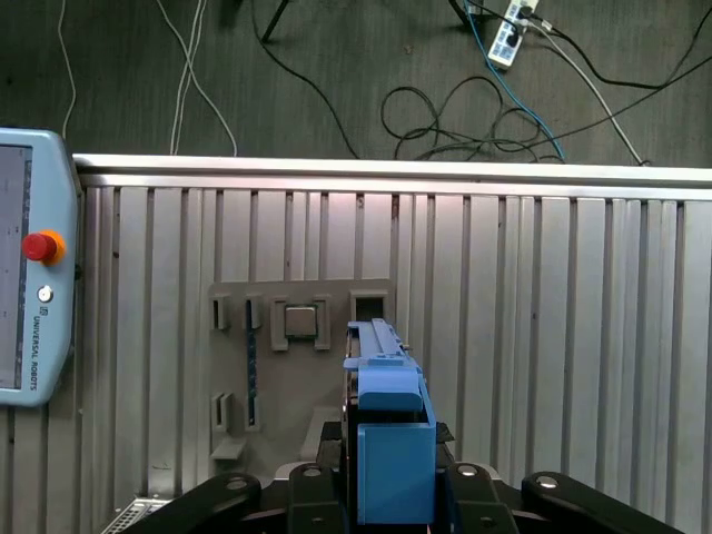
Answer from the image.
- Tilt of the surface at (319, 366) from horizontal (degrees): 2 degrees
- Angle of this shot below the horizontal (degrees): 89 degrees
